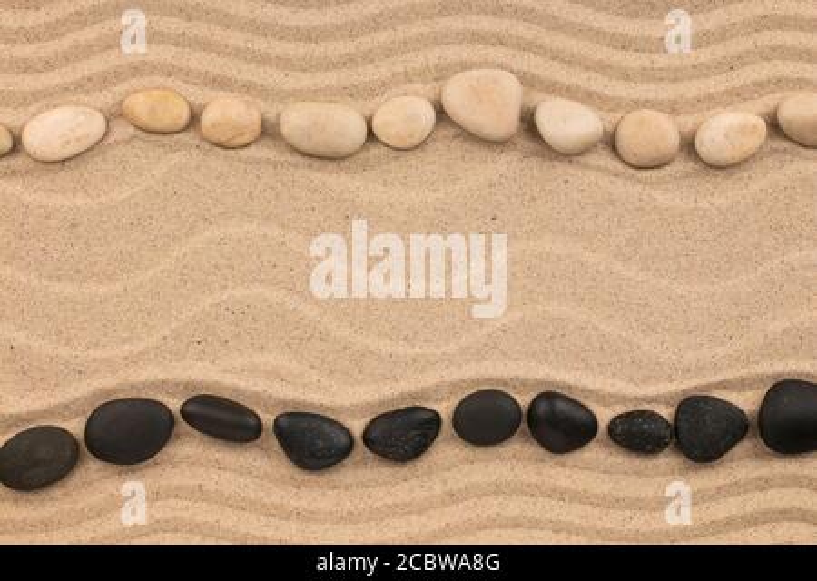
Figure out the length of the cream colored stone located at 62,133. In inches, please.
Around 1.5 inches.
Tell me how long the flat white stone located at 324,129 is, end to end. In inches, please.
Around 1.5 inches.
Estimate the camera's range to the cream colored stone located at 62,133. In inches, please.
Around 23.1 inches.
